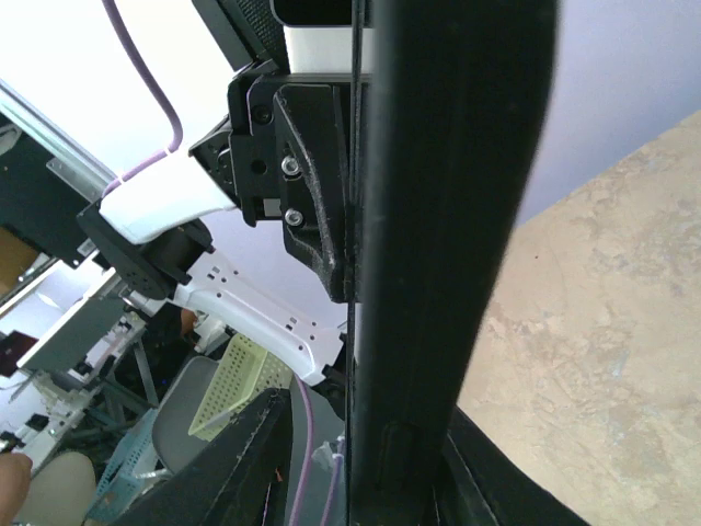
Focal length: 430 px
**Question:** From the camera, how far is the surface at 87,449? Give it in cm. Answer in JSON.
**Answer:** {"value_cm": 296.8}

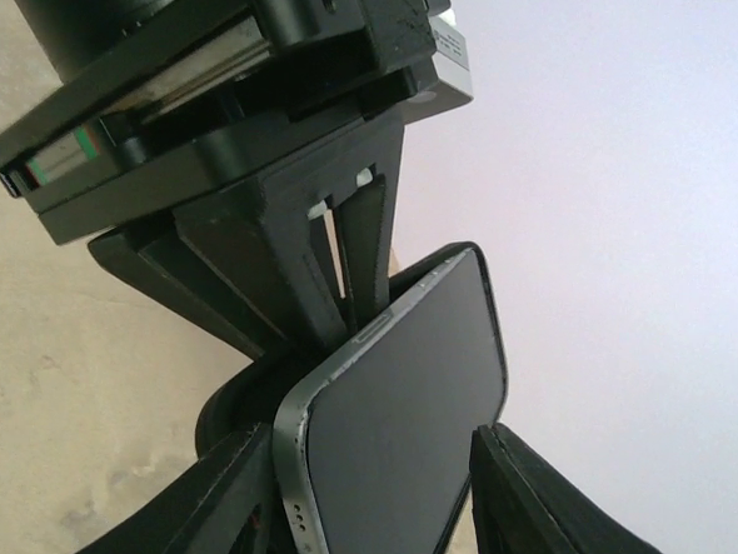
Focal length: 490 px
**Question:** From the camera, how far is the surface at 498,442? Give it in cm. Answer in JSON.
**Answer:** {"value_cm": 8.1}

